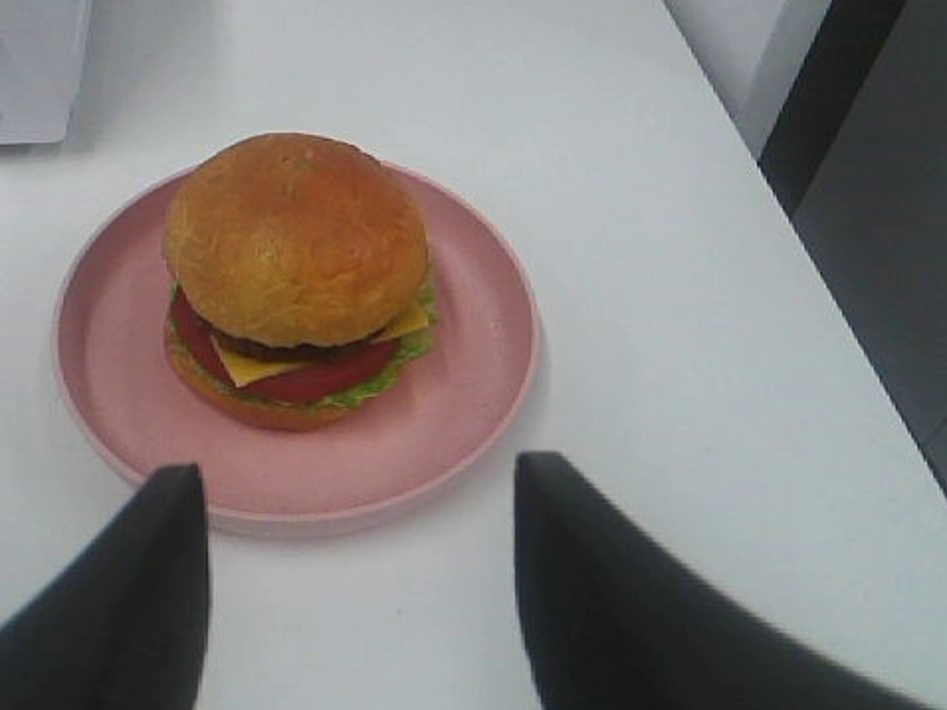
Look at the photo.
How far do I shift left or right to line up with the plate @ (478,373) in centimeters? For the plate @ (478,373): 6.3 cm to the right.
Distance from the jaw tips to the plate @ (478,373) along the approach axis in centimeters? Close to 29.3 cm.
